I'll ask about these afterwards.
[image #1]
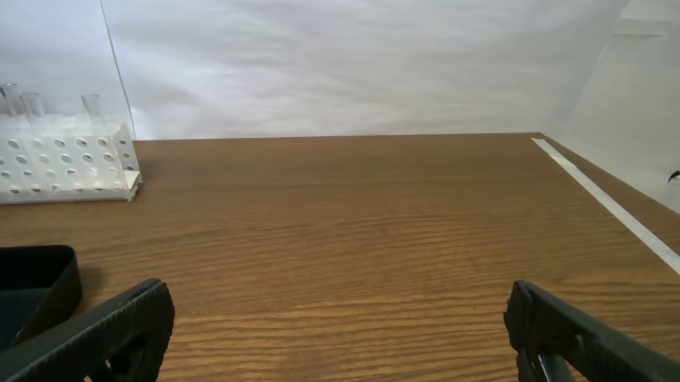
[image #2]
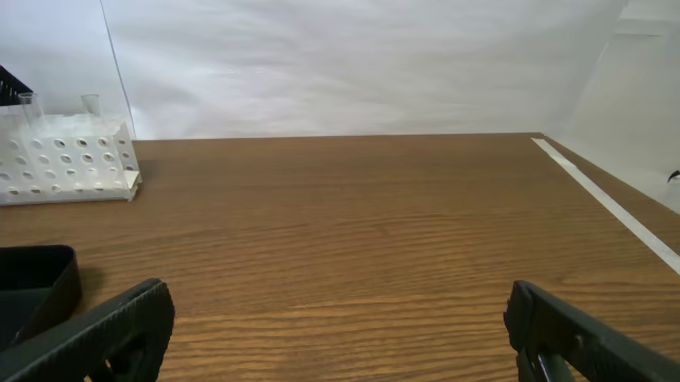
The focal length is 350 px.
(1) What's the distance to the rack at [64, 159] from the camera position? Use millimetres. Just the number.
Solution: 387
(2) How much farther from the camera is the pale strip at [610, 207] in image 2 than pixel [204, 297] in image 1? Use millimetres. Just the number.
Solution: 178
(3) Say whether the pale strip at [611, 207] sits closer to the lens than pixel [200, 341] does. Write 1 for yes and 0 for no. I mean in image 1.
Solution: 0
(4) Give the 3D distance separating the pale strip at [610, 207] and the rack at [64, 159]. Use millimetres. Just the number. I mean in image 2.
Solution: 706
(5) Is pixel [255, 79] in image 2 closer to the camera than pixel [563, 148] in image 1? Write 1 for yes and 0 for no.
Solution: 1
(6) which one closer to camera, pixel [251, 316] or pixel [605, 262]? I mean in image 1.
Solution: pixel [251, 316]
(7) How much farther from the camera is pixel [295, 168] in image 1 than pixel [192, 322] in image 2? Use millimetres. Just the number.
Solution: 242
